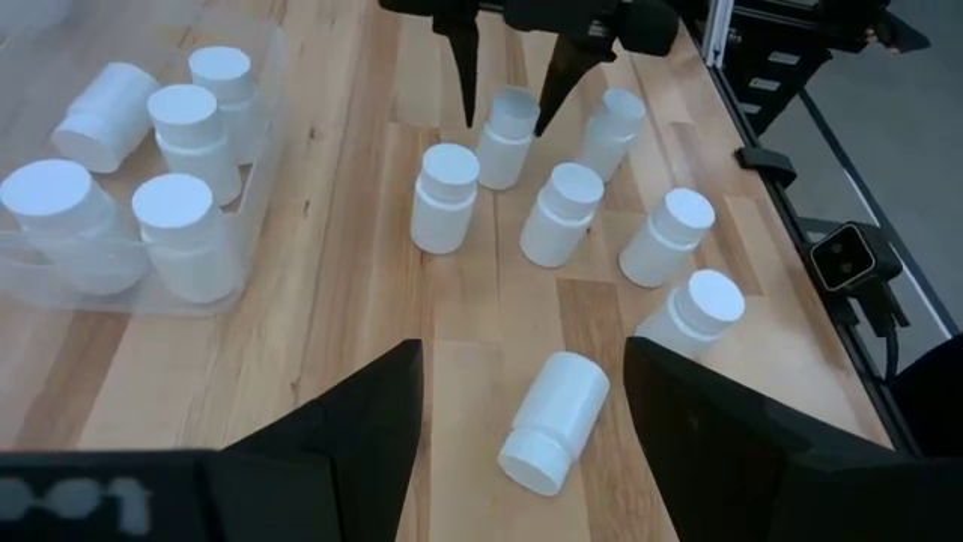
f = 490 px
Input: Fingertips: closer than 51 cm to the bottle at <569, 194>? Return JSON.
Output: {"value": true}
